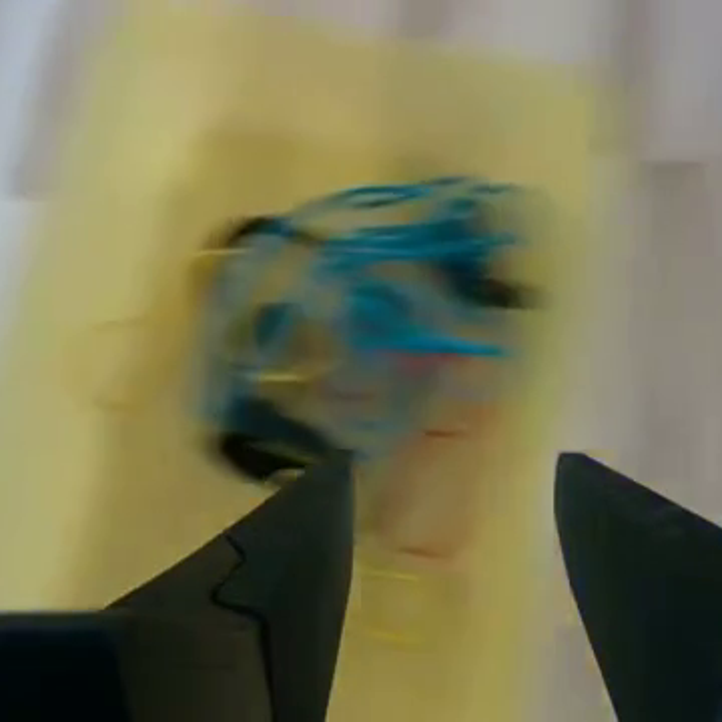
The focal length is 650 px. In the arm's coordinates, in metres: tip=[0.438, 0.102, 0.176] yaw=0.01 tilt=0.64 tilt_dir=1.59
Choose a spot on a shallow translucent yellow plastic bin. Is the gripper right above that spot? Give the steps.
Shallow translucent yellow plastic bin: at (257, 113)
Going straight down, the gripper lands at: (429, 527)
Gap right in the image ≈ -0.074 m
Gap up in the image ≈ 0.183 m
Image right, in the arm's axes = (cos(yaw), sin(yaw)) = (cos(0.01), sin(0.01)) = (1.000, 0.010)
Image up, in the arm's axes = (-sin(yaw), cos(yaw)) = (-0.010, 1.000)
Move = gap right × image right + gap up × image up = -0.074 × (1.000, 0.010) + 0.183 × (-0.010, 1.000) = (-0.076, 0.182) m
Target = tip + move = (0.438, 0.102) + (-0.076, 0.182) = (0.362, 0.284) m
Distance to move = √((-0.076)² + 0.182²) = 0.197 m
Lined up (within 0.02 m)? 0.197 ≥ 0.02, so no
